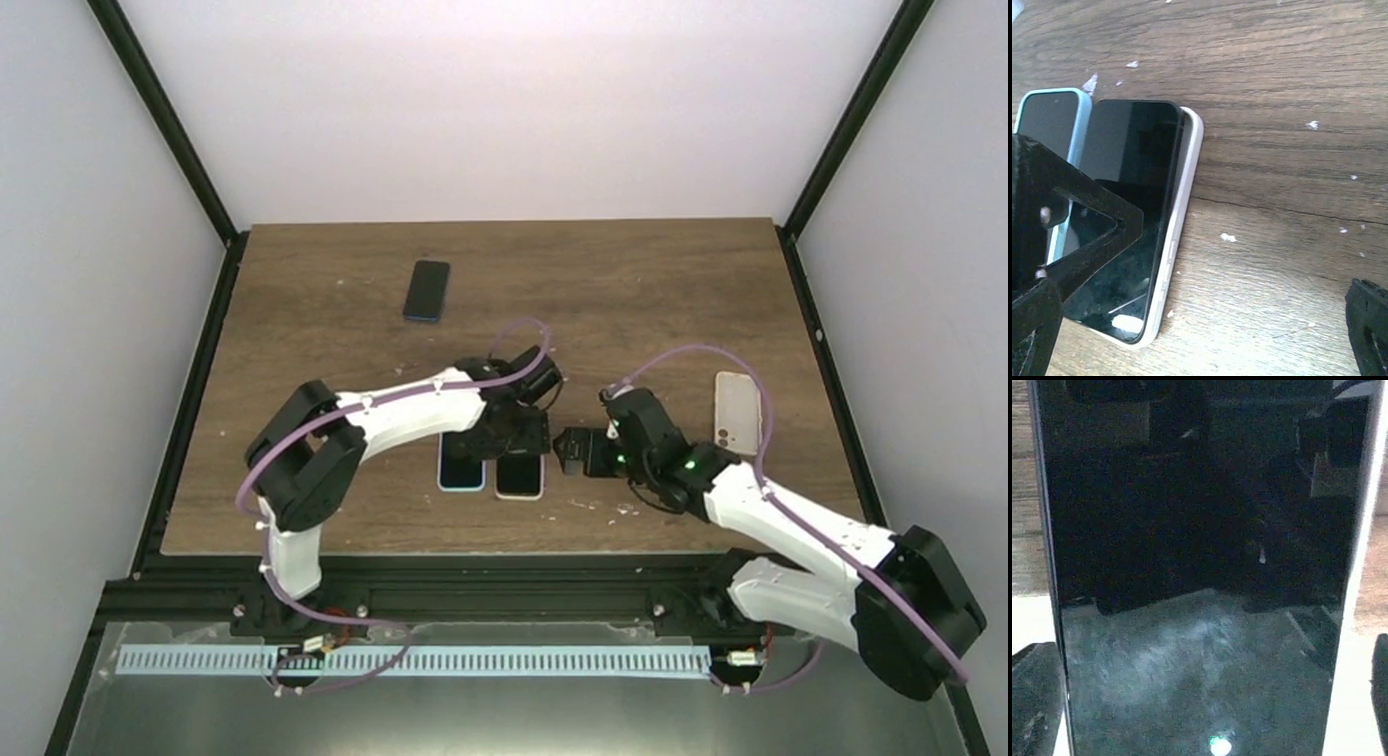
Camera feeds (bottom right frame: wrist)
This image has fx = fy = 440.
Q1. what's the side-to-side gap from the fingers to the phone at 1199,492
Answer in a sentence.
A1. The lateral offset of the phone at 1199,492 from the gripper fingertips is 4 millimeters to the left.

Q2. By how much should the gripper move forward to bring its tips level with the phone at 1199,492? Answer in a sentence.
A2. The forward offset of the phone at 1199,492 from the gripper's fingertips along the approach axis is 15 millimeters.

Q3. On the wrist camera, does the arm need to shift up or down to be pointed dead at the phone at 1199,492? Answer in a sentence.
A3. In the camera picture, the vertical way to aim at the phone at 1199,492 is up.

